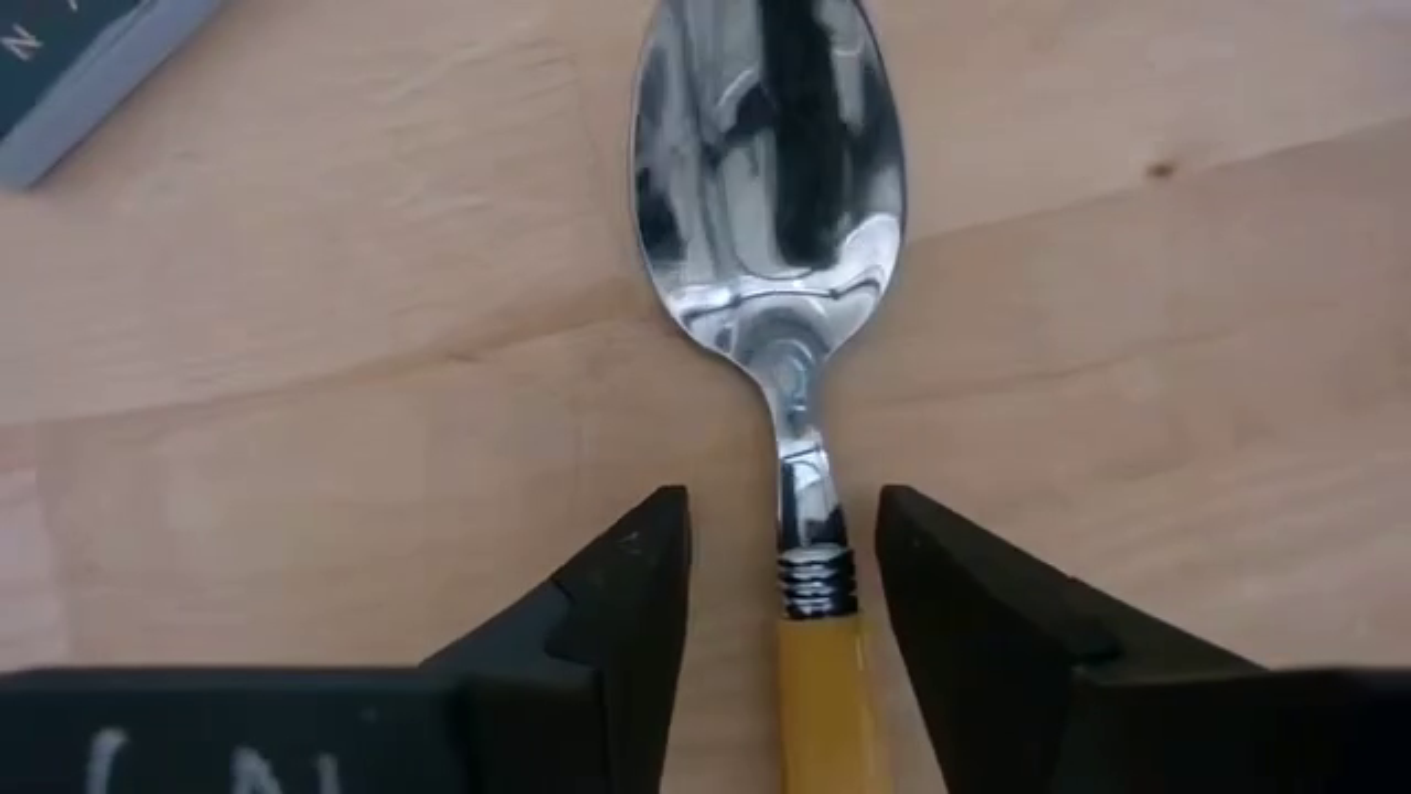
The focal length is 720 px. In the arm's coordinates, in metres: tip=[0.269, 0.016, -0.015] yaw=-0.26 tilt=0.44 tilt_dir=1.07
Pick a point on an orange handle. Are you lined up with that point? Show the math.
Orange handle: pixel (834, 762)
Where the gripper would land: (777, 528)
Error right in the image ~ 0.005 m
Error up in the image ~ -0.032 m
Image right, in the arm's axes = (cos(yaw), sin(yaw)) = (cos(-0.26), sin(-0.26)) = (0.966, -0.257)
Image up, in the arm's axes = (-sin(yaw), cos(yaw)) = (0.257, 0.966)
Move = error right * image right + error up * image up = 0.005 * (0.966, -0.257) + (-0.032) * (0.257, 0.966) = (-0.003, -0.032) m
Goal = tip + move = (0.269, 0.016) + (-0.003, -0.032) = (0.266, -0.016) m
Distance to move = sqrt((-0.003)**2 + (-0.032)**2) = 0.032 m
Lined up (within 0.02 m)? 0.032 >= 0.02, so no
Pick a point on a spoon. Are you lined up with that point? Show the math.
Spoon: pixel (766, 133)
Where the gripper would land: (777, 528)
Error right in the image ~ -0.003 m
Error up in the image ~ 0.057 m
Image right, in the arm's axes = (cos(yaw), sin(yaw)) = (cos(-0.26), sin(-0.26)) = (0.966, -0.257)
Image up, in the arm's axes = (-sin(yaw), cos(yaw)) = (0.257, 0.966)
Move = error right * image right + error up * image up = -0.003 * (0.966, -0.257) + 0.057 * (0.257, 0.966) = (0.012, 0.056) m
Goal = tip + move = (0.269, 0.016) + (0.012, 0.056) = (0.281, 0.072) m
Distance to move = sqrt(0.012**2 + 0.056**2) = 0.057 m
Lined up (within 0.02 m)? 0.057 >= 0.02, so no
